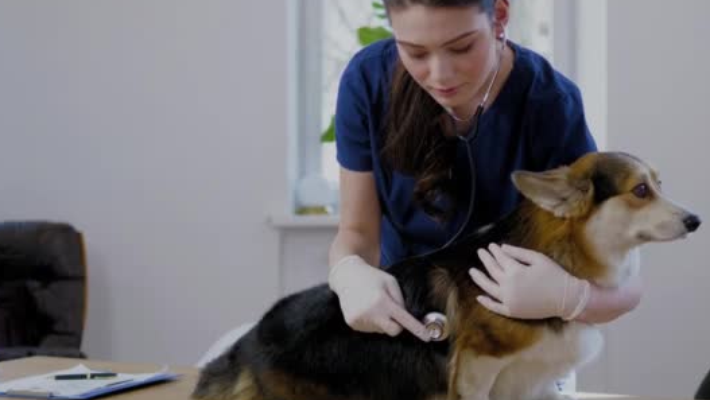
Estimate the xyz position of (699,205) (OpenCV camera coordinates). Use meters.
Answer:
(1.08, 0.02, 3.28)

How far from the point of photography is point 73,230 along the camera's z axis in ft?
13.1

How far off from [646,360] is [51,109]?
2.55 meters

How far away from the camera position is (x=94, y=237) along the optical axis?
421 centimetres

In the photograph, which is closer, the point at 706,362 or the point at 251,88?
the point at 706,362

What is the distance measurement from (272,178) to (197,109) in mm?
413

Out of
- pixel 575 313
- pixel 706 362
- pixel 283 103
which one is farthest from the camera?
pixel 283 103

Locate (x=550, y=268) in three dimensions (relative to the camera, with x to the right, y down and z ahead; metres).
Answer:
(0.26, 0.09, 1.38)

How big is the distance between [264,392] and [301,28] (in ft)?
9.11

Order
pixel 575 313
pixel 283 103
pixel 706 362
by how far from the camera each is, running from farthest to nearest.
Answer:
pixel 283 103
pixel 706 362
pixel 575 313

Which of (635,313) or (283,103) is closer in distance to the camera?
(635,313)

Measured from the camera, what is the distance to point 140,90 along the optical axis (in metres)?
4.14

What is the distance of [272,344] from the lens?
153 cm

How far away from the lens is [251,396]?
154 centimetres

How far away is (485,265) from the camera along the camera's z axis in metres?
1.42

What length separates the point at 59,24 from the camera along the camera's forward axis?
429 centimetres

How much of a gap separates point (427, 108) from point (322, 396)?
53 cm

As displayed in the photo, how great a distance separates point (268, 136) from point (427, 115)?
229 centimetres

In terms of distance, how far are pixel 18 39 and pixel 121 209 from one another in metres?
0.87

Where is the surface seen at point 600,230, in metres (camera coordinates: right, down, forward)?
(0.32, 0.04, 1.38)

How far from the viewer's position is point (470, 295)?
142 cm

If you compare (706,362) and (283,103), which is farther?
(283,103)

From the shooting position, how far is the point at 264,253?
3.98 meters
